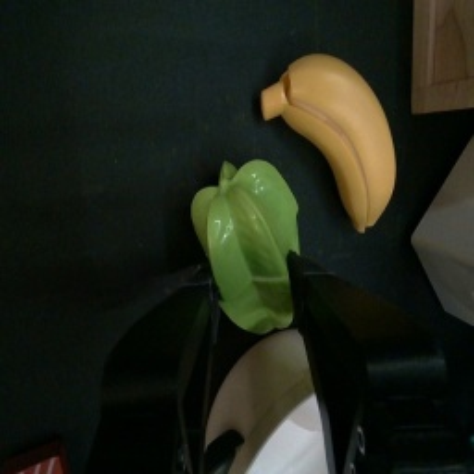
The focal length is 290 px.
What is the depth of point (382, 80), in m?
0.19
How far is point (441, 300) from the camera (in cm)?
23.3
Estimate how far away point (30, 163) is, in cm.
12.2
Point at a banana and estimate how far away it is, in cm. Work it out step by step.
Location: (321, 97)
Edges: (289, 68), (392, 192)
Size in the image = sqrt((392 - 289)^2 + (192 - 68)^2) = 161 px
Actual size: about 8.1 cm
Distance from the camera = focal length * actual size / size in the image = 290 * 8.1 / 161 = 14.6 cm
